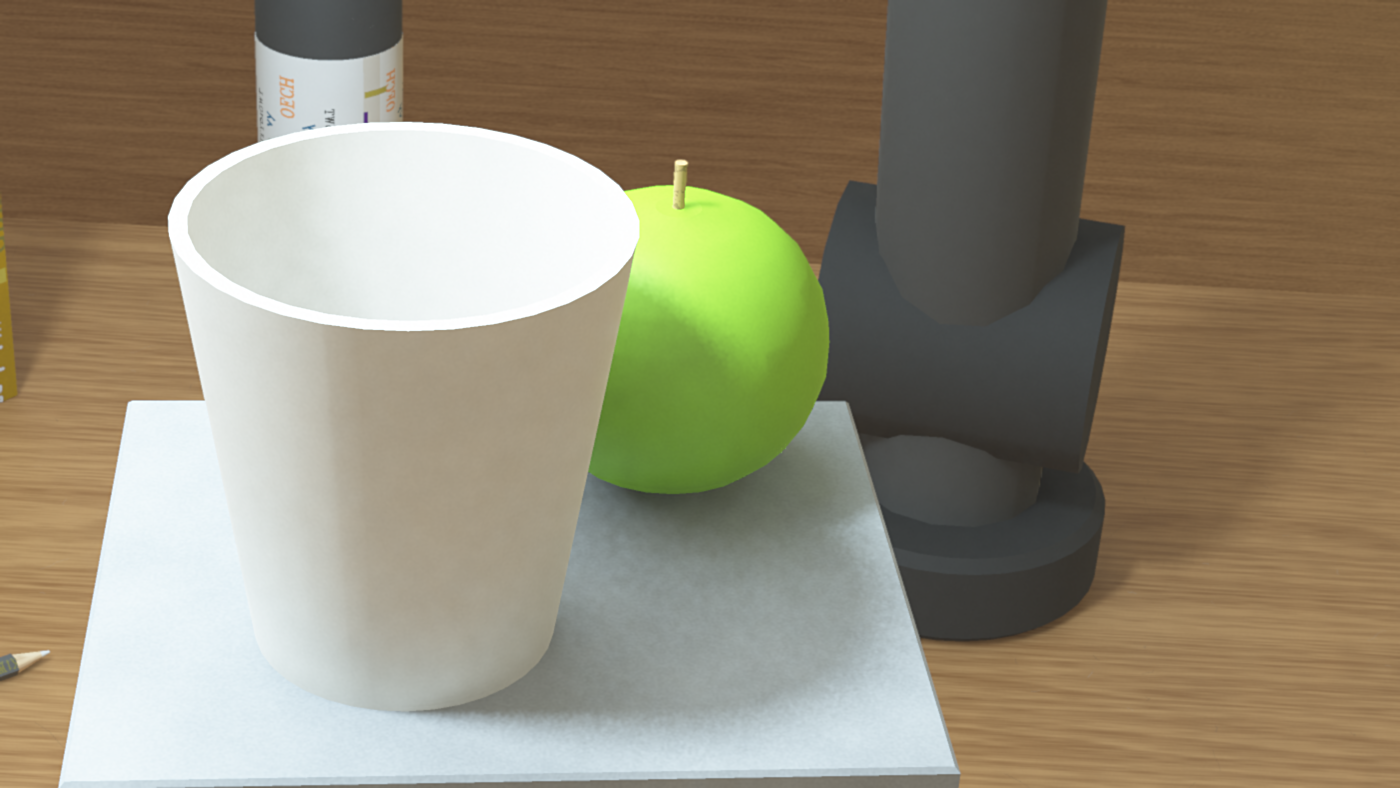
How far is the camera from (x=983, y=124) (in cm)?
78.9

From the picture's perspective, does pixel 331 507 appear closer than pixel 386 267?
Yes

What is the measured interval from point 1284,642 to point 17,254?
22.18 inches

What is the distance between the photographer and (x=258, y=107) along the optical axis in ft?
3.434

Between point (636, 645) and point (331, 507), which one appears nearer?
point (331, 507)

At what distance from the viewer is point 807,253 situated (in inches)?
98.61

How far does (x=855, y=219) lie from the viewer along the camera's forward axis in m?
0.864

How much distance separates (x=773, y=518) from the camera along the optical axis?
0.539 meters

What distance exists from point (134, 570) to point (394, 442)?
10.0cm

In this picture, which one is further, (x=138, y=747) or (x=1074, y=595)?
(x=1074, y=595)

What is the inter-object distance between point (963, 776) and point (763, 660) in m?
0.347

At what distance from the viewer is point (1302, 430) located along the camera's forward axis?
3.399 feet

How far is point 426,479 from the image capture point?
44.0 centimetres

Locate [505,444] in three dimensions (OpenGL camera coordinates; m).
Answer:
(-0.034, -0.009, -0.441)

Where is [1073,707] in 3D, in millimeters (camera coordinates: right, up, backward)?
(127, -107, -862)

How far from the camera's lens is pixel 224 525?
524mm

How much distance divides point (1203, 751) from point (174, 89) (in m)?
2.099
